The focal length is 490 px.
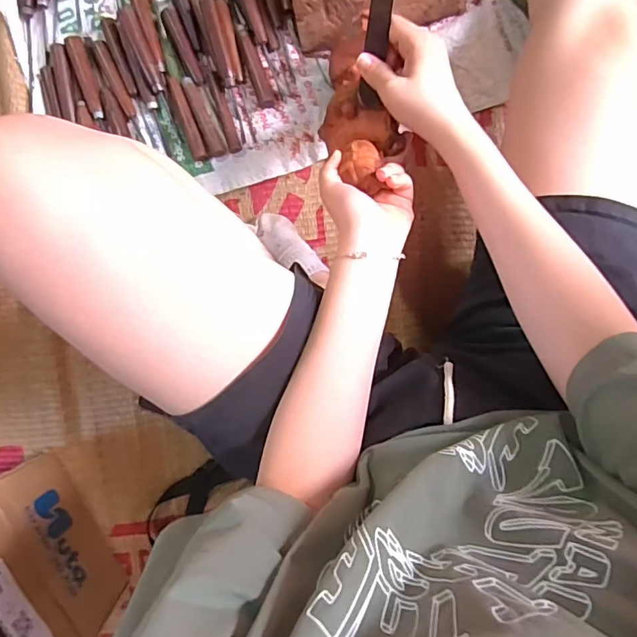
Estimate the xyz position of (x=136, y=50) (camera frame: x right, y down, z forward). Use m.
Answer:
(-0.234, -0.346, 0.594)

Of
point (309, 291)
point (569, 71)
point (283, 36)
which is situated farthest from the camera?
point (283, 36)

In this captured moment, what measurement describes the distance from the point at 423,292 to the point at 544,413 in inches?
10.80

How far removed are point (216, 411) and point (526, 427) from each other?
0.231m

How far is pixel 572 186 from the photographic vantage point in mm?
458

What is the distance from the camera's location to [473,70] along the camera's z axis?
588 mm

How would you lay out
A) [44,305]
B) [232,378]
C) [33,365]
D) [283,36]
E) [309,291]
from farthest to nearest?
1. [33,365]
2. [283,36]
3. [309,291]
4. [232,378]
5. [44,305]

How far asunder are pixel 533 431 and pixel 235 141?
491 millimetres

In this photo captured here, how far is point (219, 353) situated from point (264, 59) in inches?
17.31

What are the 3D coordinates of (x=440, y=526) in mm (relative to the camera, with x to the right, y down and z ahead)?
(73, 124, 306)

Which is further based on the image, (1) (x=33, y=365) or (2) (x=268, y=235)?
(1) (x=33, y=365)

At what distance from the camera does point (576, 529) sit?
0.268m

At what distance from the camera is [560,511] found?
0.303 meters

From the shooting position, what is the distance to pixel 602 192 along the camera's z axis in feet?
1.496

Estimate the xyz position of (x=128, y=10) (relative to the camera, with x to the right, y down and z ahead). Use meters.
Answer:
(-0.245, -0.398, 0.592)

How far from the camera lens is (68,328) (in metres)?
0.330

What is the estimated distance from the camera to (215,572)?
27.0 cm

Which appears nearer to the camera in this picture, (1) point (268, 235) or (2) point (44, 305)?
(2) point (44, 305)

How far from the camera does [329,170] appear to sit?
43.5 centimetres

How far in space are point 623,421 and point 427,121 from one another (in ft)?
0.853

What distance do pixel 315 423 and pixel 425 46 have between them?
0.321 m

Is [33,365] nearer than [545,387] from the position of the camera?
No

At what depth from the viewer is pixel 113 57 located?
2.032 ft
